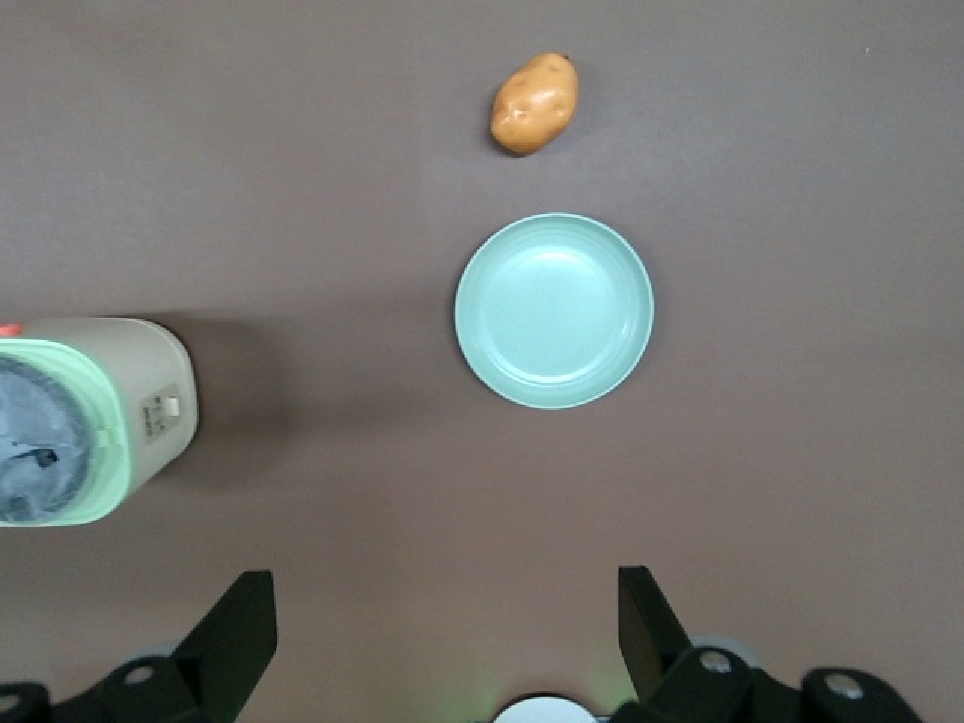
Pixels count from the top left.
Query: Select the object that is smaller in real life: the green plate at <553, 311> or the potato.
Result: the potato
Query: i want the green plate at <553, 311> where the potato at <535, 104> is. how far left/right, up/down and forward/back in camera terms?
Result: left: 26 mm / up: 174 mm / back: 90 mm
